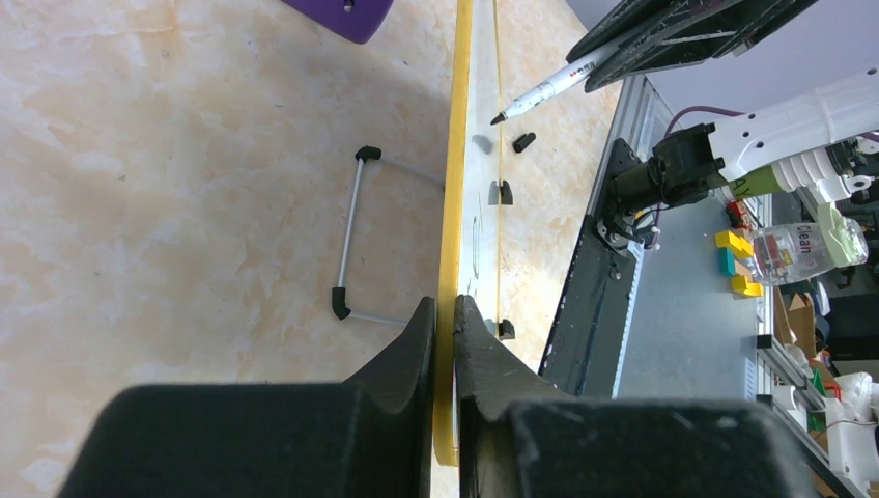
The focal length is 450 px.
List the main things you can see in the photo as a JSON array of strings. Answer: ["yellow-framed whiteboard", "marker", "black gripper fingers", "white and black robot arm", "marbled tabletop", "thin stand with black corners", "purple object", "clear plastic bottle", "yellow and teal blocks"]
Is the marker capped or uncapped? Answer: The marker is uncapped, with its dark tip showing.
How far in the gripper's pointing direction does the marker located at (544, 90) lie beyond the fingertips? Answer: 11.9 centimeters
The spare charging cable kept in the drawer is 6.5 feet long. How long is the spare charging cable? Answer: The spare charging cable is 6.5 feet long.
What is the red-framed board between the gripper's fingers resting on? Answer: The board's frame is yellow, not red.
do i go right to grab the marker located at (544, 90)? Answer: yes
